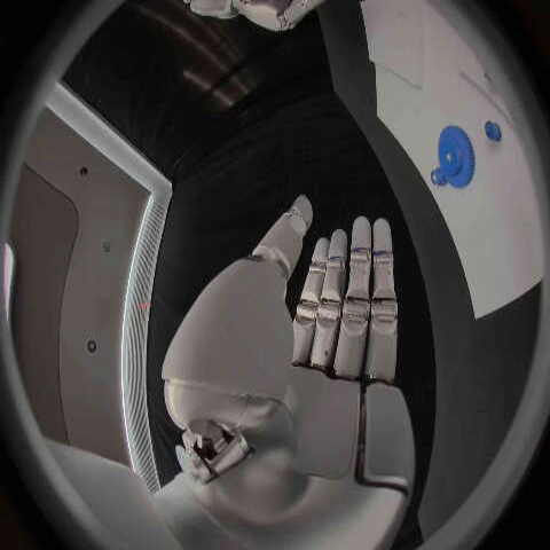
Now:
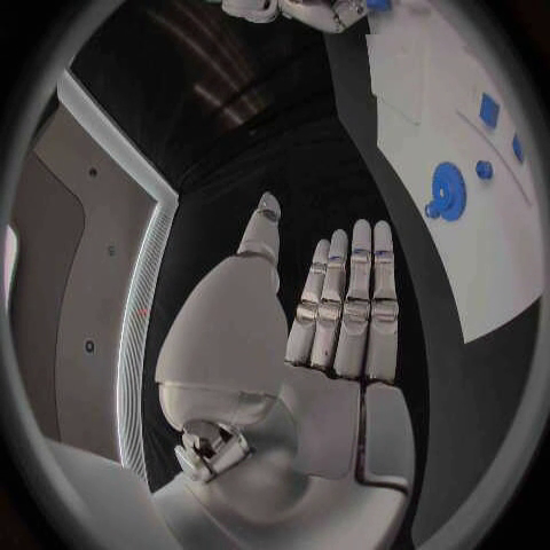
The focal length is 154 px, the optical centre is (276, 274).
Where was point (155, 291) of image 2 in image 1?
[153, 283]
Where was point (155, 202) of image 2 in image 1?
[148, 193]
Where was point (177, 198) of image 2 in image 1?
[170, 187]
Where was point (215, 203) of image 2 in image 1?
[210, 188]
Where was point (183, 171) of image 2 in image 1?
[175, 158]
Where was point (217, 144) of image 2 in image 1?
[208, 128]
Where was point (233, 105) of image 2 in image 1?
[223, 87]
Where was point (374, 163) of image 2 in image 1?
[373, 133]
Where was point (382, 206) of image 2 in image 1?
[383, 179]
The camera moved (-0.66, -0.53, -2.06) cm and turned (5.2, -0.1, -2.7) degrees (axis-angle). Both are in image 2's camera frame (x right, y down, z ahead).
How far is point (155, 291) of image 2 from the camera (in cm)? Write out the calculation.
Same point in image 1: (153, 283)
Lens distortion: too large to triangulate
Estimated depth ≈ 125.5 cm
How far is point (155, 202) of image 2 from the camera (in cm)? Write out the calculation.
Same point in image 1: (148, 193)
Lens distortion: too large to triangulate
Estimated depth ≈ 127.2 cm
